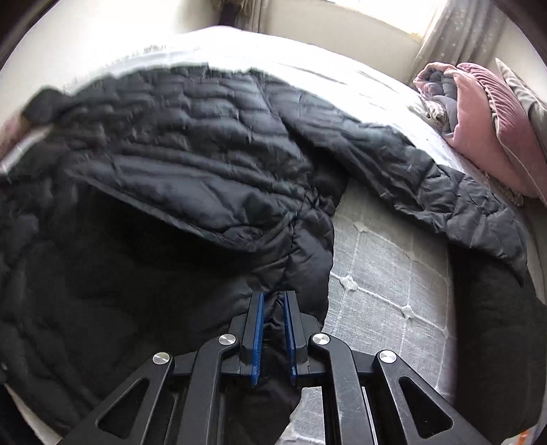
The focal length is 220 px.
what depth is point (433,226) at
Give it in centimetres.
20.7 cm

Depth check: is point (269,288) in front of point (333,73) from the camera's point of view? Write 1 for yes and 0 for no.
1

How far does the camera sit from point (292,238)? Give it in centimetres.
16.5 cm

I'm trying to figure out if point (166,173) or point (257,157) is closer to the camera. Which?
Point (166,173)

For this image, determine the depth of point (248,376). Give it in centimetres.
5.9 cm

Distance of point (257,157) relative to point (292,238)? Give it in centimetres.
10.3 cm

